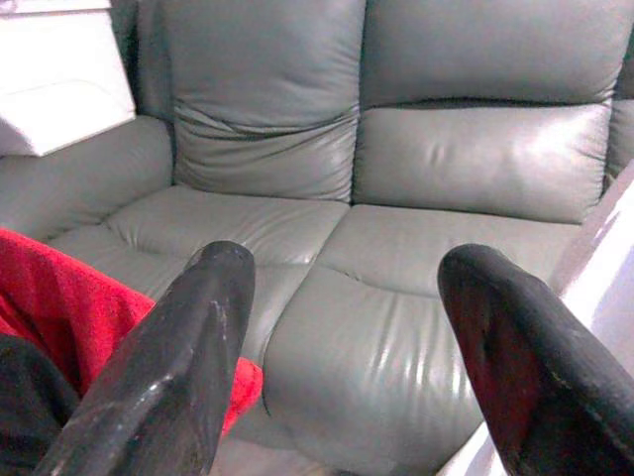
Input: Does the surface at x=258, y=205 lie beyond 60 cm of the camera?
Output: Yep.
Input: How far away from the viewer does the surface at x=484, y=405 sit? (Unit: cm)
Output: Around 7.9 cm.
Input: how about the surface at x=545, y=345, is it farther than 9.9 cm from the camera
Output: Nope.
Input: How big is the depth gap between the surface at x=431, y=134 and the surface at x=340, y=402? (Unit: cm)
Output: Around 35.5 cm.
Input: Estimate the real-world distance between the surface at x=431, y=134 and the surface at x=340, y=402. (Unit: cm)
Output: Around 61.6 cm.
Input: Please tell me the depth of the surface at x=325, y=75 as seen from the camera. (Unit: cm)
Output: Around 92.9 cm.
Input: From this vantage point, how far off is the surface at x=267, y=15? (Unit: cm)
Output: Around 89.4 cm.
